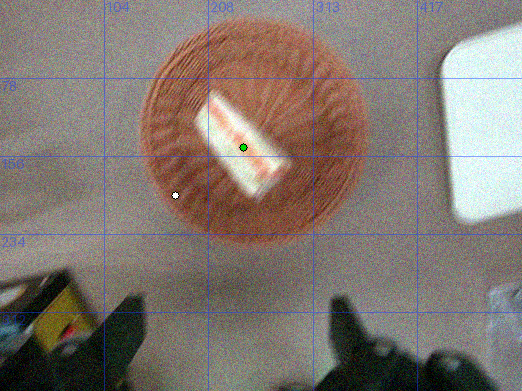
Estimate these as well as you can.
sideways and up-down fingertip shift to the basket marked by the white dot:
Left 108 mm and up 11 mm.
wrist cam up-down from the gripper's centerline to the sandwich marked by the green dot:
Up 78 mm.
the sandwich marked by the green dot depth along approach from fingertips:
213 mm.
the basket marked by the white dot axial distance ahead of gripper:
283 mm.
